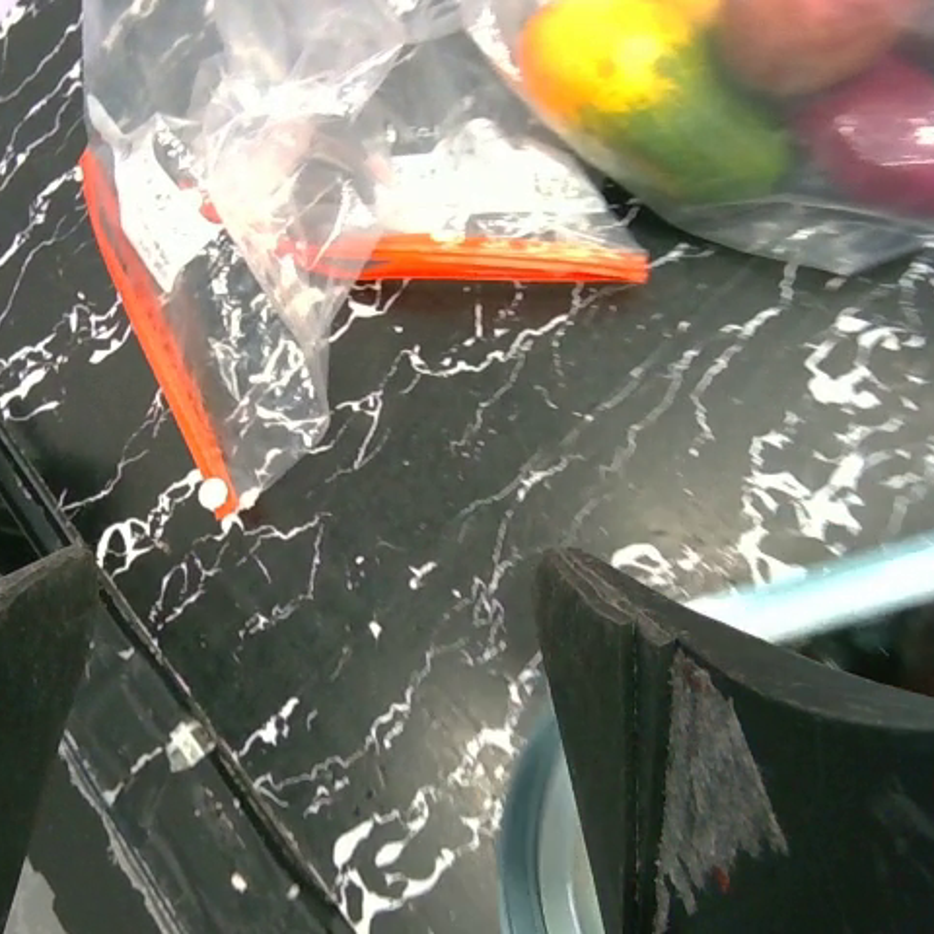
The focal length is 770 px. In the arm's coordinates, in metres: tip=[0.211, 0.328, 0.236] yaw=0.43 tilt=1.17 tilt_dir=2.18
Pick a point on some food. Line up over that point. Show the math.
Food: pixel (886, 135)
Going straight down, the gripper lands at: (506, 623)
Gap right in the image: about 0.159 m
Gap up in the image: about 0.167 m
Image right, in the arm's axes = (cos(yaw), sin(yaw)) = (cos(0.43), sin(0.43)) = (0.909, 0.417)
Image up, in the arm's axes = (-sin(yaw), cos(yaw)) = (-0.417, 0.909)
Move = gap right * image right + gap up * image up = 0.159 * (0.909, 0.417) + 0.167 * (-0.417, 0.909) = (0.075, 0.218) m
Goal = tip + move = (0.211, 0.328) + (0.075, 0.218) = (0.286, 0.546) m
Length of the move = sqrt(0.075^2 + 0.218^2) = 0.231 m
Lined up before moving (within 0.02 m)? 0.231 >= 0.02, so no
